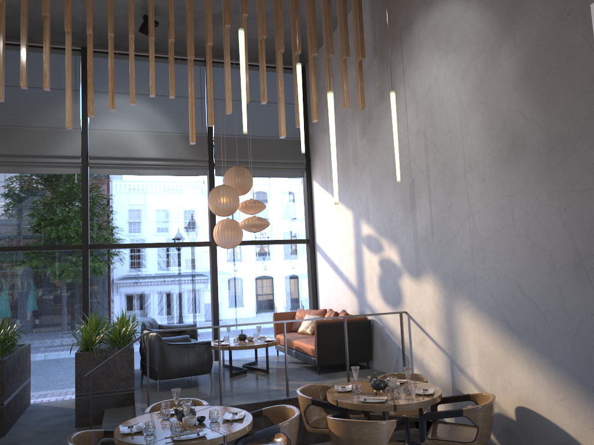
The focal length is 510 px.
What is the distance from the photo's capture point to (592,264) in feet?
12.7

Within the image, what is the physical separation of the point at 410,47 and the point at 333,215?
3.20 m

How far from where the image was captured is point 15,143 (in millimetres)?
8112

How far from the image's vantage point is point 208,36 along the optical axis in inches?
249

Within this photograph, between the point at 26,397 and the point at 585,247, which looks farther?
the point at 26,397

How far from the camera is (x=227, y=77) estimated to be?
21.1 feet

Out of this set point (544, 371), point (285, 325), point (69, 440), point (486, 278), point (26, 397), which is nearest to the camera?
point (69, 440)

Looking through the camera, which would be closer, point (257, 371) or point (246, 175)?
point (257, 371)

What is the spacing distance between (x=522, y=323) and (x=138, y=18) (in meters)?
6.75

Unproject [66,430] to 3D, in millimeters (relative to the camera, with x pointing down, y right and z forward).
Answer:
(2518, -2785, 6229)

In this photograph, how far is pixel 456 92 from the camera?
5.42 m

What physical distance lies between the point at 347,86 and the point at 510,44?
8.63 feet

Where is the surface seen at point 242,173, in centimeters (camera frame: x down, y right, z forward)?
(-76, -84, 801)

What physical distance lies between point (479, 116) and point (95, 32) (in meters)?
6.18

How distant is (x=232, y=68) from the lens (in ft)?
31.0

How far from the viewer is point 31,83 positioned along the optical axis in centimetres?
832

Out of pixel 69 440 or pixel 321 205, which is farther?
pixel 321 205

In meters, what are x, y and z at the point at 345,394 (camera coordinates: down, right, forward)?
(1.64, 0.46, 4.91)

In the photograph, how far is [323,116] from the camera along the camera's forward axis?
29.5 feet

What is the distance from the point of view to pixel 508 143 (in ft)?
15.4

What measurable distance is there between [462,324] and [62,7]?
6874 millimetres

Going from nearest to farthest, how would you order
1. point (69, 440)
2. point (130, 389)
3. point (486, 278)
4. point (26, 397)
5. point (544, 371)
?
1. point (69, 440)
2. point (544, 371)
3. point (486, 278)
4. point (130, 389)
5. point (26, 397)

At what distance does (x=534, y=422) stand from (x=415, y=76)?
3.94 m
